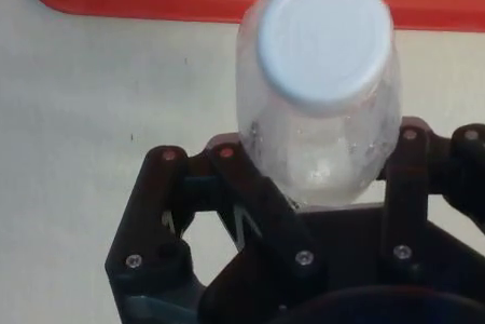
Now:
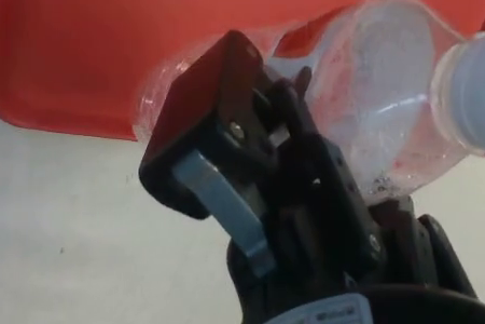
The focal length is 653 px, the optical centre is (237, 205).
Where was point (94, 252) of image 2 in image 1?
[163, 137]
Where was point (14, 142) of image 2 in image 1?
[69, 30]
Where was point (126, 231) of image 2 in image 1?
[192, 115]
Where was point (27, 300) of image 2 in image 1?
[107, 185]
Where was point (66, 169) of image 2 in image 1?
[123, 54]
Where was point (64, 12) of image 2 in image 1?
out of view
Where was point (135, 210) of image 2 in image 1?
[198, 92]
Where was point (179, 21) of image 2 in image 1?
out of view
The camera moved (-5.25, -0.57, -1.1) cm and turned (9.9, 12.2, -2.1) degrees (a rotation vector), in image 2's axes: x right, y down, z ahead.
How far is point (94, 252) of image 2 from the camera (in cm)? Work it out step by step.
Same point in image 1: (163, 137)
Lens distortion: small
Corrected for the turn = (163, 137) rotated by (-9.9, -12.2, 2.1) degrees = (17, 245)
Disparity in x = 17 - 94 = -77 px
Pixels from centre = 17 - 237 = -220 px
Depth = (focal length × move right - pixels from centre × move ahead) / disparity = (653 × (-5.25) - (-220) × (-1.1)) / (-77) = (-3428.25 - 242) / (-77) = -3670.25 / (-77) = 47.7 cm
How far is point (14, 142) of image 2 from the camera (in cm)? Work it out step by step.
Same point in image 1: (69, 30)
Lens distortion: small
Corrected for the turn = (69, 30) rotated by (-9.9, -12.2, 2.1) degrees = (-77, 129)
Disparity in x = -77 - 14 = -91 px
Pixels from centre = -77 - 237 = -314 px
Depth = (focal length × move right - pixels from centre × move ahead) / disparity = (653 × (-5.25) - (-314) × (-1.1)) / (-91) = (-3428.25 - 345.4) / (-91) = -3773.65 / (-91) = 41.5 cm
